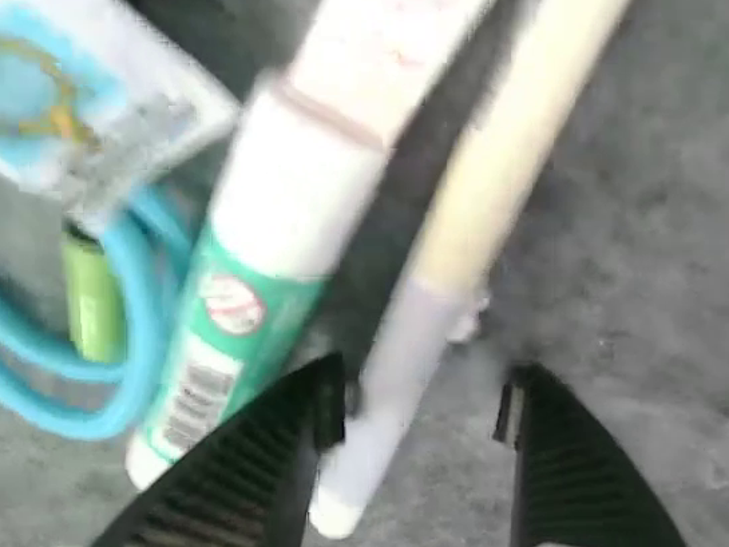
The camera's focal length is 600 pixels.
Please tell me the depth of pixel (381, 450) as seen from the camera. Answer in mm.
124 mm
Checking: how far is pixel (216, 222) from my camera right now in mm?
94 mm
Kindly provide the distance between pixel (23, 464) and pixel (483, 253). Answer in mm.
124 mm
Could you estimate how far pixel (23, 464) is from the camera in mm?
149 mm
How far would I have to move to get from pixel (434, 19) to pixel (216, 222) in a straight line in mm?
43 mm
State how much farther from the camera pixel (464, 507) is than pixel (19, 62). Answer in mm.
54 mm
What's the camera depth reading for pixel (434, 19) in mm?
78 mm
